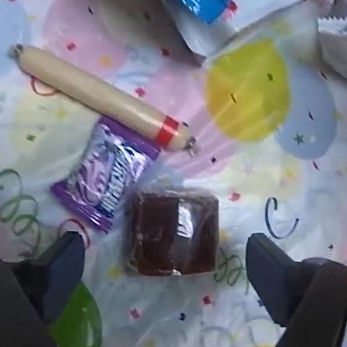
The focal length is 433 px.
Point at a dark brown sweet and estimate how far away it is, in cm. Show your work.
Location: (173, 233)
Edge pixels: (170, 276), (173, 189)
Size in the image = sqrt((173 - 170)^2 + (276 - 189)^2) = 87 px
True size: about 3.3 cm
Distance from the camera = focal length * true size / size in the image = 433 * 3.3 / 87 = 16.4 cm
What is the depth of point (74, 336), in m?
0.16
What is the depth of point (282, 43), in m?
0.21
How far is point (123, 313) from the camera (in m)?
0.17
